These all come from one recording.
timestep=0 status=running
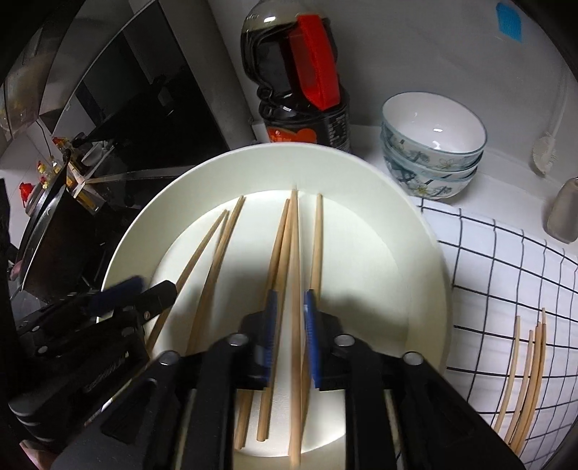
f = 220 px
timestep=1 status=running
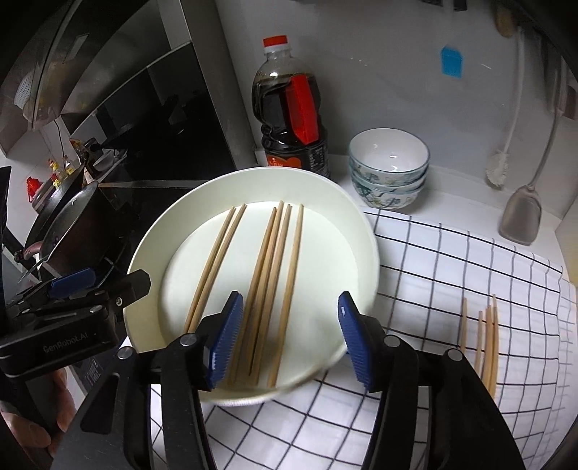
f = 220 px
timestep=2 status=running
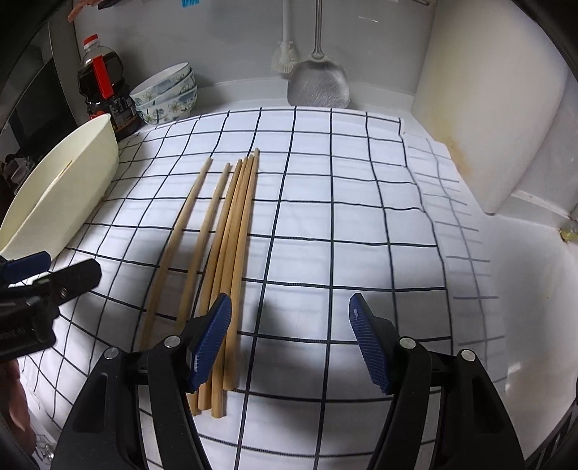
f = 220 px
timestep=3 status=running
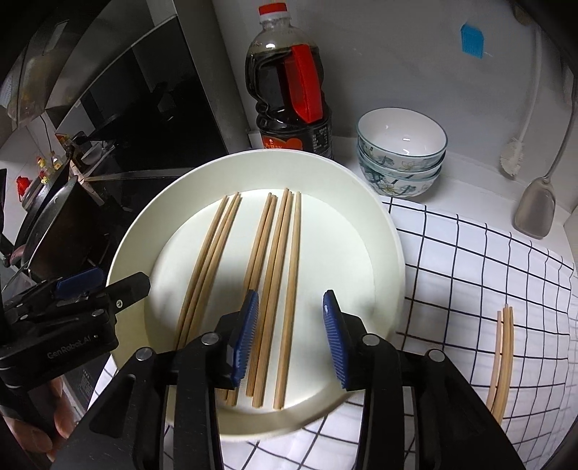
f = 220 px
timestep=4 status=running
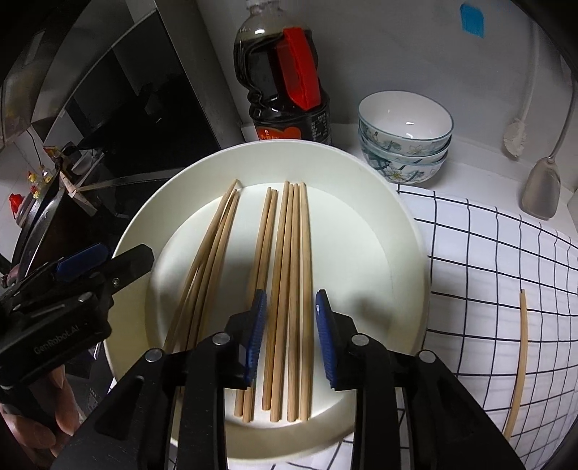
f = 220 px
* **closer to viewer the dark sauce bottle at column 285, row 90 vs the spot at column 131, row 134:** The dark sauce bottle at column 285, row 90.
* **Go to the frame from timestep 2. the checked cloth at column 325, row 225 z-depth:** 18.1 cm.
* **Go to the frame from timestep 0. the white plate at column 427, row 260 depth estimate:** 12.4 cm.
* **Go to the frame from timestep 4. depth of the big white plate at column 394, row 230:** 16.5 cm.
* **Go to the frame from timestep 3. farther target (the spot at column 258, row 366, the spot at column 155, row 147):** The spot at column 155, row 147.
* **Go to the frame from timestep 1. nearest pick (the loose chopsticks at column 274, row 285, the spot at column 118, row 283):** The spot at column 118, row 283.
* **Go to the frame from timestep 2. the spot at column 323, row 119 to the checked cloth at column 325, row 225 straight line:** 16.3 cm.
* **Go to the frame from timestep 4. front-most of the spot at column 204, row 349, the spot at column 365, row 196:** The spot at column 204, row 349.
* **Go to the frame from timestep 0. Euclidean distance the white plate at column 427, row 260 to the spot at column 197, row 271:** 20.3 cm.
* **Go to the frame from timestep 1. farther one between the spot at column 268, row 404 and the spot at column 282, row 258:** The spot at column 282, row 258.
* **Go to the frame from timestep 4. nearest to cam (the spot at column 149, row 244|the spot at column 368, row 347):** The spot at column 368, row 347.
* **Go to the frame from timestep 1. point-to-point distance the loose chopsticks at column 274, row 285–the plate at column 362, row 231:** 11.2 cm.
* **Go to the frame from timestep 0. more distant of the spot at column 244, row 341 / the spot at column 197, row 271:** The spot at column 197, row 271.
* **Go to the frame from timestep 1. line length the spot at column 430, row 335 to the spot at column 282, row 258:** 20.2 cm.
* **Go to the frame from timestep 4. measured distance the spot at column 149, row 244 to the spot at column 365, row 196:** 24.5 cm.
